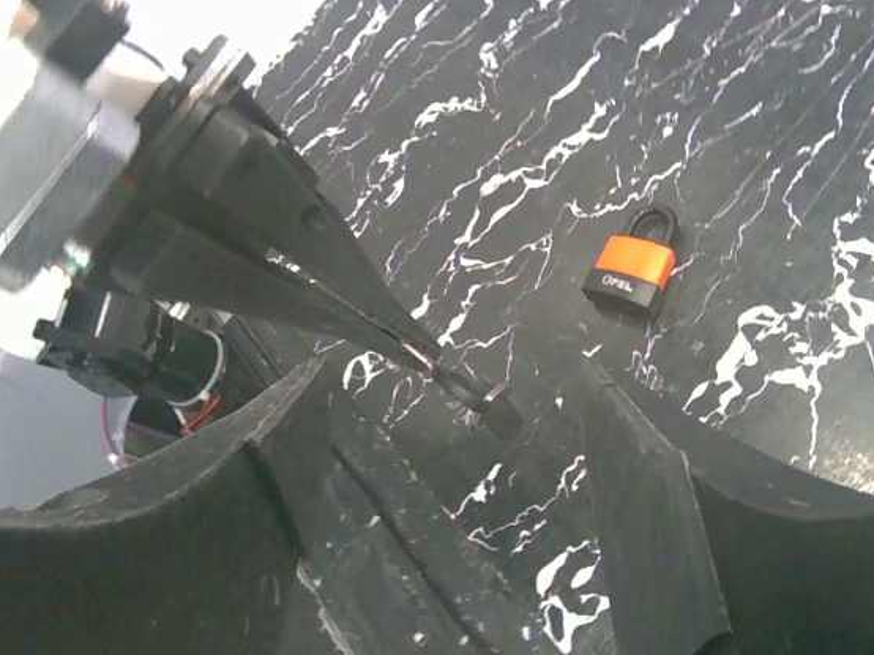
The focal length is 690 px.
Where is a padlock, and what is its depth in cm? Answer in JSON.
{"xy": [634, 264], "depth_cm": 40.7}
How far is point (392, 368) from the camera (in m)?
0.49
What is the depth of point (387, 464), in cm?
45.6
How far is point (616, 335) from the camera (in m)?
0.42
